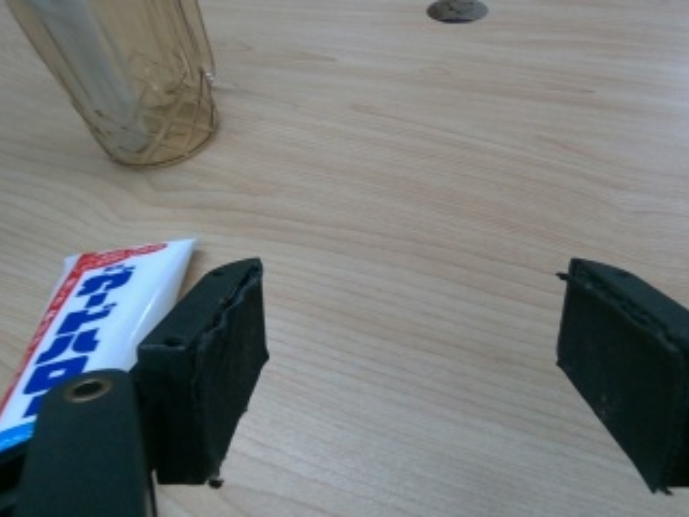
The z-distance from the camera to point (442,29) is 35.7 cm.
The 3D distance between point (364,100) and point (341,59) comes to 5.9 cm.
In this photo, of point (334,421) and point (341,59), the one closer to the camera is point (334,421).
